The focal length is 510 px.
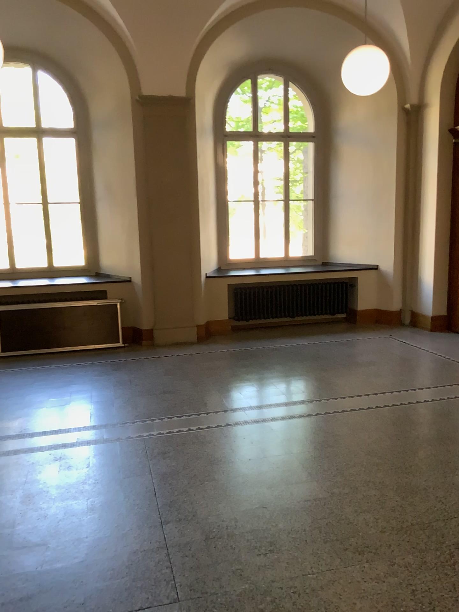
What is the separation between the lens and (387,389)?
4.84 meters

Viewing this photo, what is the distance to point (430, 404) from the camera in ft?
14.5

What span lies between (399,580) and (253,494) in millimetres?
976

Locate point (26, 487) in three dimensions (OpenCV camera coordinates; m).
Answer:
(-1.28, 1.19, 3.21)

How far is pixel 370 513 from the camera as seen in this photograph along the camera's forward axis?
2830mm

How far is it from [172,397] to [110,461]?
54.2 inches

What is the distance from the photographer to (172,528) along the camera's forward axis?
274 cm

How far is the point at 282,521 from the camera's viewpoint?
278 cm

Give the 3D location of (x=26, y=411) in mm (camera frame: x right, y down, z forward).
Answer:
(-1782, 986, 4484)

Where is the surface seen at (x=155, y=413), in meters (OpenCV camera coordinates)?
(-0.64, 1.00, 4.44)

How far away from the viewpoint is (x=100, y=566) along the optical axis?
2.45 m

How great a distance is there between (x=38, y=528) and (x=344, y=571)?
5.34ft

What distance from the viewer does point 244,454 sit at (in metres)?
3.60

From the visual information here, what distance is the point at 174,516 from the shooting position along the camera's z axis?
112 inches

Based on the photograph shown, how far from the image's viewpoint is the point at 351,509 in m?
2.88
